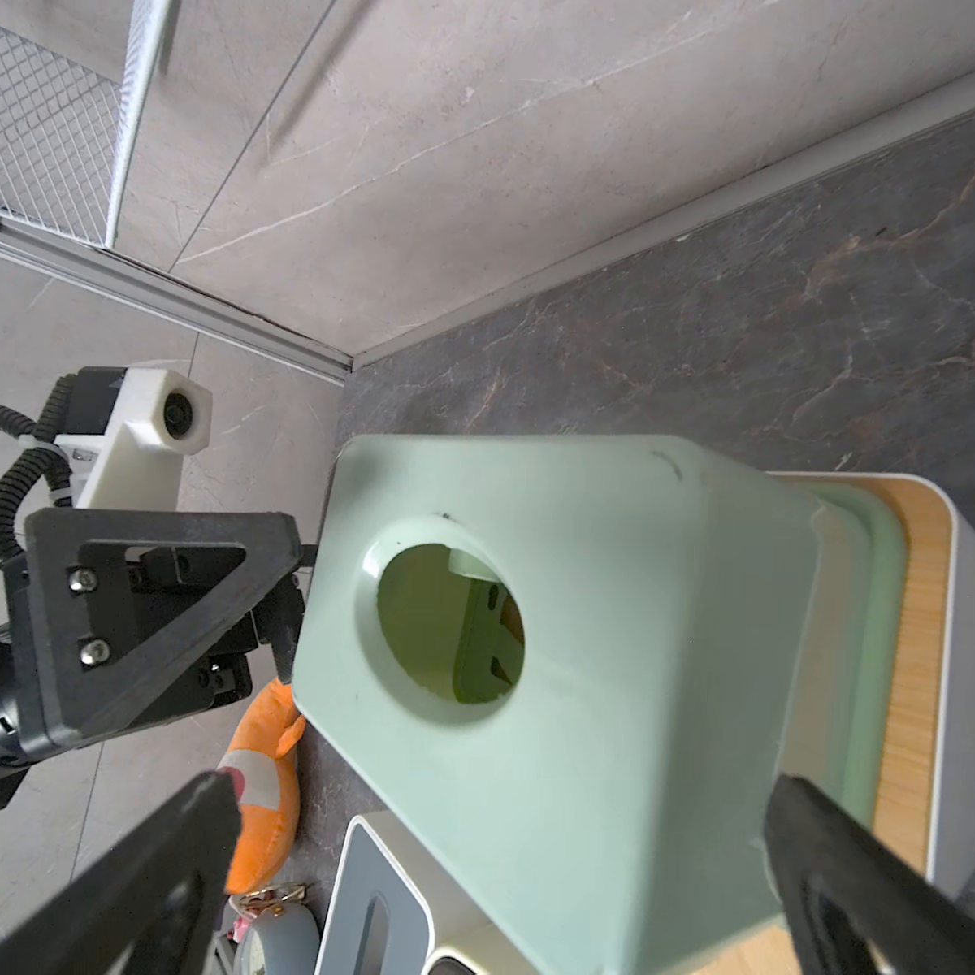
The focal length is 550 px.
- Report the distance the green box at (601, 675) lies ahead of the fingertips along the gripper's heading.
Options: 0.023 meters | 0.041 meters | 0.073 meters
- 0.023 meters
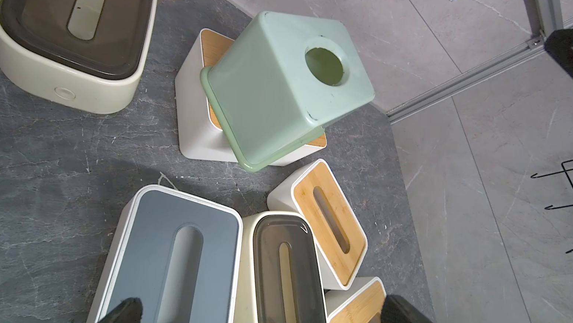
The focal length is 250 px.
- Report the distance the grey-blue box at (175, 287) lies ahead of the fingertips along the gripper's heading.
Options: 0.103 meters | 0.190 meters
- 0.103 meters
